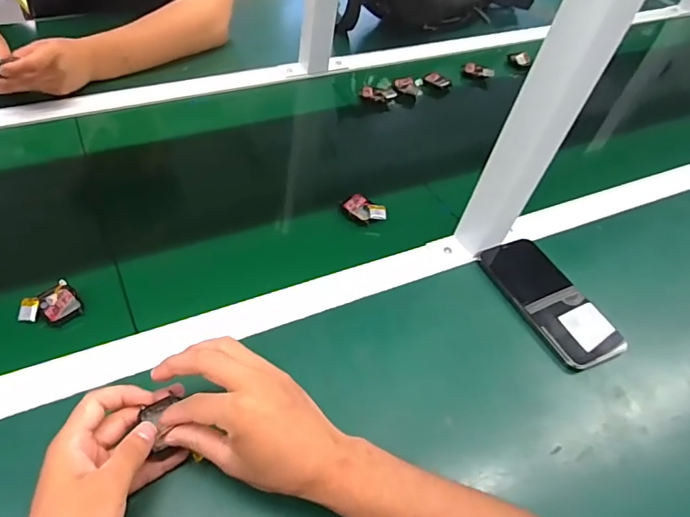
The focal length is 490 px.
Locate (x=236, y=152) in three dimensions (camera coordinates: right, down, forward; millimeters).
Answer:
(-203, -195, 889)

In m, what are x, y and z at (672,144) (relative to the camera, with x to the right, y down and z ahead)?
(0.742, -0.262, 1.240)

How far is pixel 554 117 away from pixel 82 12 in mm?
805

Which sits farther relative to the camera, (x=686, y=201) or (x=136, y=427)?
(x=686, y=201)

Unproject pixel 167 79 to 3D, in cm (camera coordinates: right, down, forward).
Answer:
(-29.0, -29.1, 77.2)

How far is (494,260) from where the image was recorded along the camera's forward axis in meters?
0.585

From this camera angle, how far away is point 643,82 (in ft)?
4.317

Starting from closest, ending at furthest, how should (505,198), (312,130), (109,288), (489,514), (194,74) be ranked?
(489,514), (109,288), (505,198), (194,74), (312,130)

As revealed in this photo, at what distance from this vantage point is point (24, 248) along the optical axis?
94.5 cm

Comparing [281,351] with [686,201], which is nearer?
[281,351]

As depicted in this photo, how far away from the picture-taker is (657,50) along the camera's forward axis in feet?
4.138

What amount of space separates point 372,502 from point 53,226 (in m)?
0.915

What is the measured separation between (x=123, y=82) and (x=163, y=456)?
1.966 feet

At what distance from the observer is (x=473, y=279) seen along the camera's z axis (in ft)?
1.857

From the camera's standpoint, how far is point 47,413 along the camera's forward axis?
40.3 centimetres

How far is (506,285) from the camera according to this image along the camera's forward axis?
0.555 meters

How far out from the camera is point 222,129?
85.1 centimetres

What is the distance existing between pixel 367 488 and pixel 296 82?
26.42 inches

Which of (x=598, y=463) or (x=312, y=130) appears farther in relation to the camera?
(x=312, y=130)

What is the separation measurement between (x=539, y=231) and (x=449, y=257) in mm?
1355

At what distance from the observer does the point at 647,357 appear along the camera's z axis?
554mm

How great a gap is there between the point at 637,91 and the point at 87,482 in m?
1.471

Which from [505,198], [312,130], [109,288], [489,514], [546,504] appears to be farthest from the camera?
[312,130]
